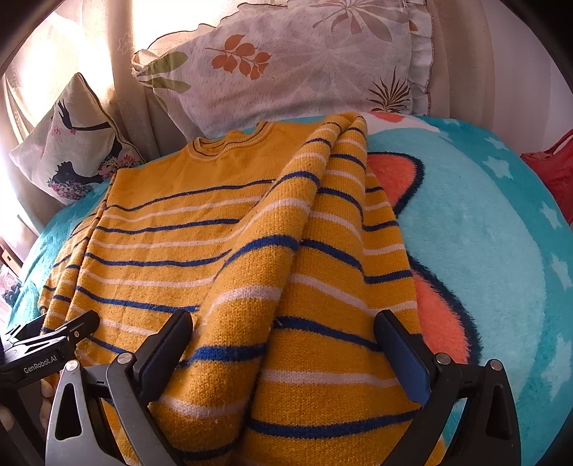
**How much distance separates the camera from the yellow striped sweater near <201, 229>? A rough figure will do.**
Somewhere near 18 centimeters.

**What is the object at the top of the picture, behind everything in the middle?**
It is a pale pillow with a leaf and flower pattern.

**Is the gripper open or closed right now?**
It looks open.

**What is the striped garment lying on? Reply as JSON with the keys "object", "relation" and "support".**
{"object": "striped garment", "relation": "on", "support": "teal bedding"}

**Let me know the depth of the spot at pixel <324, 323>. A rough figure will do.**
Roughly 8 centimeters from the viewpoint.

